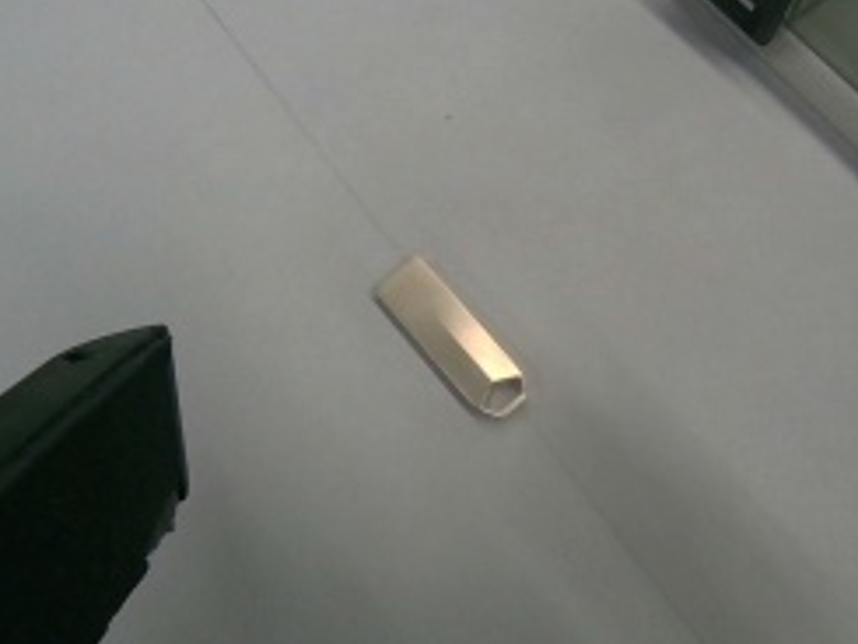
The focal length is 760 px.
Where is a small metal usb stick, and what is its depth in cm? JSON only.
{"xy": [453, 337], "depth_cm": 15.6}
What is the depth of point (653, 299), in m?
0.158
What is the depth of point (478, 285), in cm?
16.2
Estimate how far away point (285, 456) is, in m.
0.155
